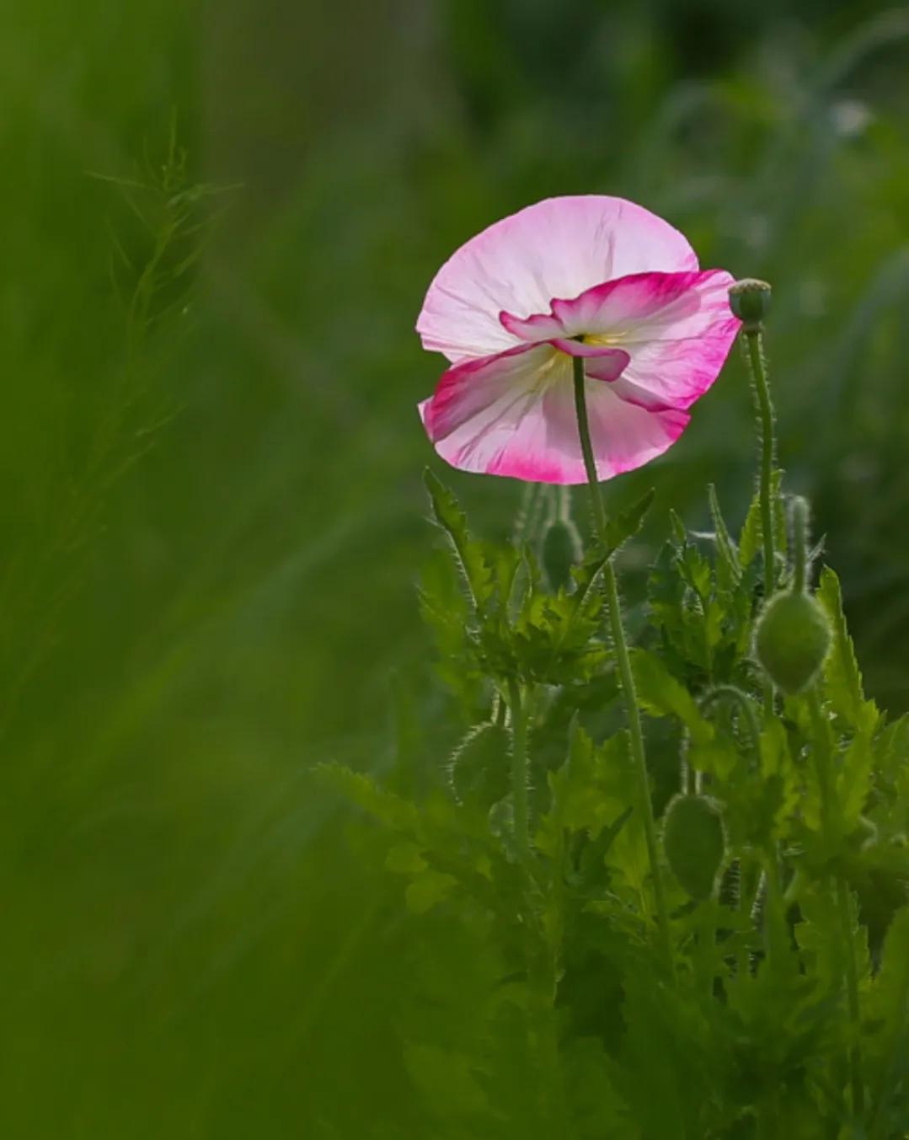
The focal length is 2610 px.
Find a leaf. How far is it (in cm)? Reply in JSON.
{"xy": [843, 662], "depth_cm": 54.7}
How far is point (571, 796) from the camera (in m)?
0.527
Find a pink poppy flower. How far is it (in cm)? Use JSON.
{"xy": [563, 318], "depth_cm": 54.4}
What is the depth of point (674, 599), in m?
0.543
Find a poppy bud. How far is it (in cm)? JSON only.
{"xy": [693, 842], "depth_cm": 51.9}
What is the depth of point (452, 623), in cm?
54.4
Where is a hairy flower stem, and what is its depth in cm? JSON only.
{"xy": [624, 667], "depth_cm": 52.5}
